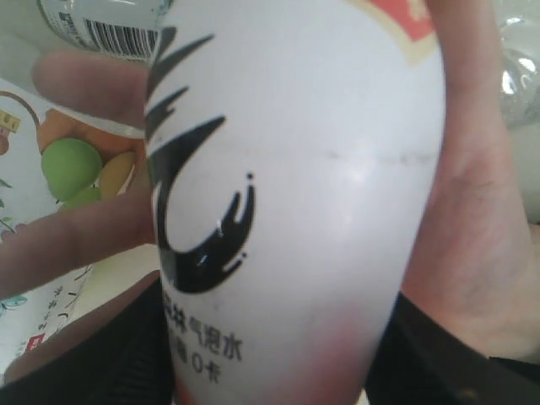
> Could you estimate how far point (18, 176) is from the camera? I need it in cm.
15.0
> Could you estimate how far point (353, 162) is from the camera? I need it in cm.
6.4
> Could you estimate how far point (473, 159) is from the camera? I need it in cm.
11.6
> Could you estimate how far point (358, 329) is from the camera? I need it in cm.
7.7
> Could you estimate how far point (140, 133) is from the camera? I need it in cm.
16.4
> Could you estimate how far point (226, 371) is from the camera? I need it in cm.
7.6
